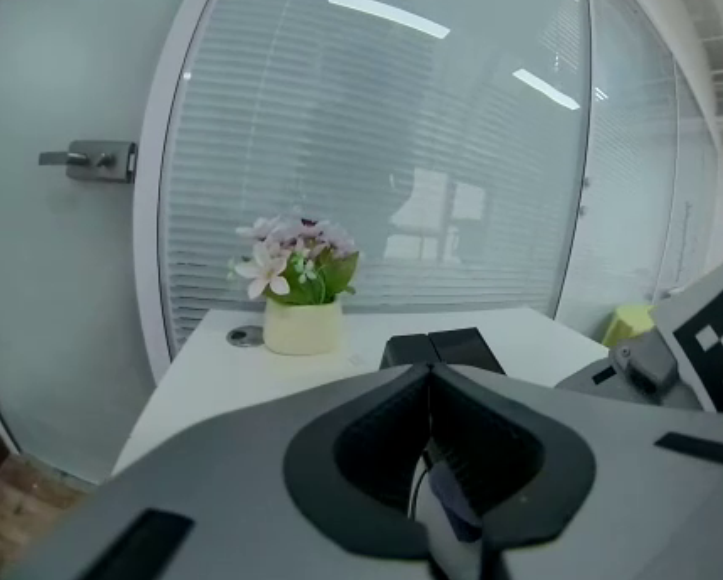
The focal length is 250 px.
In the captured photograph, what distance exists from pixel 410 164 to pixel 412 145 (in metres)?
0.040

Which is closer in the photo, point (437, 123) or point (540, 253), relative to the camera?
point (437, 123)

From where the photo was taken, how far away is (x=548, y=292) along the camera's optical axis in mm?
681

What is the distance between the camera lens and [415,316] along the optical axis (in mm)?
581

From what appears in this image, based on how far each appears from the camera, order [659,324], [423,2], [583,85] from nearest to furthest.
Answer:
[659,324], [423,2], [583,85]

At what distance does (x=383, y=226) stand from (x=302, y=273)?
238mm

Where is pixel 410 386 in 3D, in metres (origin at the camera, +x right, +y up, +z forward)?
(0.017, -0.037, 0.095)

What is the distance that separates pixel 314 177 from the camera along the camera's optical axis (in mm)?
465

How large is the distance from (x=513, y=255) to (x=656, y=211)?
1.108 metres

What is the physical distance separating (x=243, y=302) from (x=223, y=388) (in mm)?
238

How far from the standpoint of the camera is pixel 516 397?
0.234ft

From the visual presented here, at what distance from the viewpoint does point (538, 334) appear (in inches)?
19.48

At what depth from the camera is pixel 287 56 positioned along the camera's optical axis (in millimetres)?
370

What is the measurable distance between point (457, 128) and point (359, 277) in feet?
1.308

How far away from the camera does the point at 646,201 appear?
669 millimetres

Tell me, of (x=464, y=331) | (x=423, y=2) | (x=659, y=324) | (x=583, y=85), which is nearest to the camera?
(x=659, y=324)

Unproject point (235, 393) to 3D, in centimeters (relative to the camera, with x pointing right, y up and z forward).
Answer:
(-15.4, -12.6, 30.7)

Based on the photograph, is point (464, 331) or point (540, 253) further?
point (540, 253)

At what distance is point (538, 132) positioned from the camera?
488 mm

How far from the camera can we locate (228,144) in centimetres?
41.9

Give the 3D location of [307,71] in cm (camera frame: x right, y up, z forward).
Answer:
(-12.7, 40.2, 38.7)

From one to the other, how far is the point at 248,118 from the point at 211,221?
0.202m

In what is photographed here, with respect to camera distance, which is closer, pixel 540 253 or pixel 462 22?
pixel 462 22
